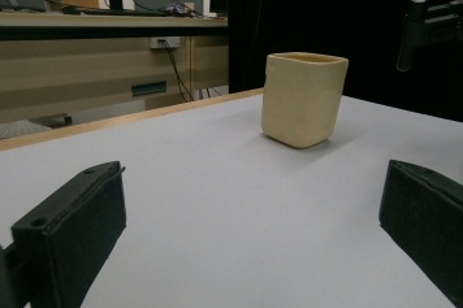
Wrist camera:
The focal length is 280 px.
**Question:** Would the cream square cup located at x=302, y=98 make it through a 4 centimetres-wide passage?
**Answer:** no

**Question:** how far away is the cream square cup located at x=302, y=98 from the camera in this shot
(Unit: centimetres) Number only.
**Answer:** 32.6

